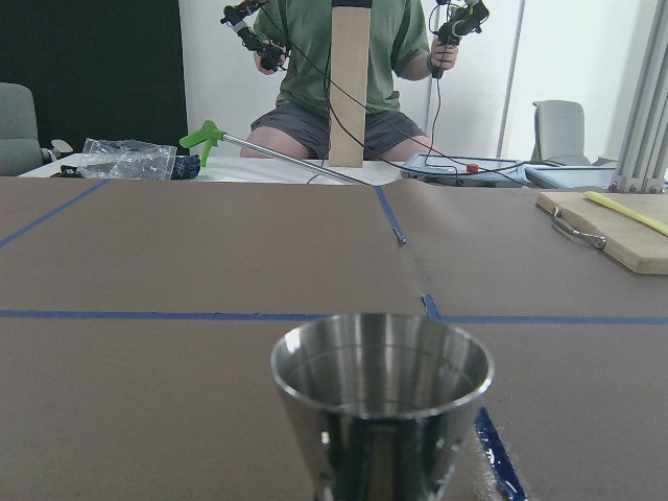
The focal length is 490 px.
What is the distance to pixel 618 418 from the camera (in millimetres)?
271

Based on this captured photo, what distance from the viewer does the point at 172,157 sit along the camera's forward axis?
3.283ft

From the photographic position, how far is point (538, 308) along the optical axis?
389 mm

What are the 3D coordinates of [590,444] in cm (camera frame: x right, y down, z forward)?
(13.4, 10.0, 25.3)

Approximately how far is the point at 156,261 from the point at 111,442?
9.22 inches

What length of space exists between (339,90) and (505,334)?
1.031m

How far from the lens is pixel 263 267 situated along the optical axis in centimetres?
44.7

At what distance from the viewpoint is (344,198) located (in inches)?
26.26

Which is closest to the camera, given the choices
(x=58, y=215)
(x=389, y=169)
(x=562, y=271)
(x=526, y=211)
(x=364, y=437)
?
(x=364, y=437)

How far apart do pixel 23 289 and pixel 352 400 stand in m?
0.317

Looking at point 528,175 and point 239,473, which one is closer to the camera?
point 239,473

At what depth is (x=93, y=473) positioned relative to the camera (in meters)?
0.227

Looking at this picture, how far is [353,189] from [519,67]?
2.236m

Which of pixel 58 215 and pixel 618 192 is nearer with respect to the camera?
pixel 58 215

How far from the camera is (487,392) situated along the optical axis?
0.950 ft

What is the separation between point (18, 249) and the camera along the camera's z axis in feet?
1.540

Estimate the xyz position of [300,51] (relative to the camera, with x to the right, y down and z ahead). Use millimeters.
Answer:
(-111, -653, 1571)

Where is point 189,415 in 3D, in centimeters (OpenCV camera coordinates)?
(-7.9, 8.9, 26.5)

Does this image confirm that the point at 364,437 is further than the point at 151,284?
No

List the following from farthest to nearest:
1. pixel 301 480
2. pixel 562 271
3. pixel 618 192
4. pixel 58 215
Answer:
pixel 618 192 → pixel 58 215 → pixel 562 271 → pixel 301 480

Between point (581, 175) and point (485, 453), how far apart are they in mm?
1109

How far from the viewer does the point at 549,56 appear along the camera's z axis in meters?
2.529

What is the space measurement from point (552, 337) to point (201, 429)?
0.812 feet
